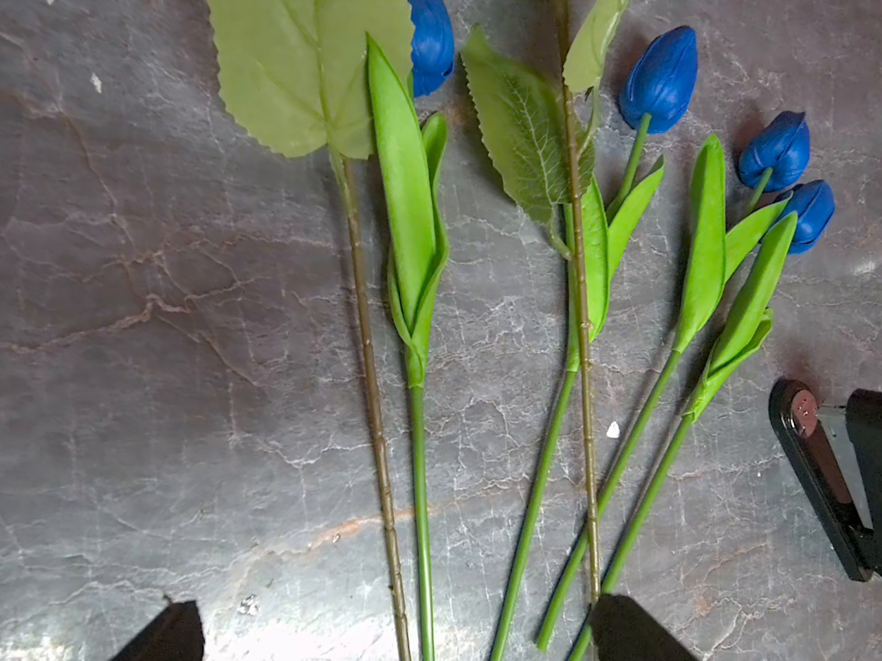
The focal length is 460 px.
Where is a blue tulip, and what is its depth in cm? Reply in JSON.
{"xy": [663, 80], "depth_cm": 22.7}
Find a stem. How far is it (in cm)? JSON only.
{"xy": [566, 378], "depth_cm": 22.6}
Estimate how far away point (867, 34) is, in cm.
36.0
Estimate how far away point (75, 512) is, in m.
0.153
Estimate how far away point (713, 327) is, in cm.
27.7
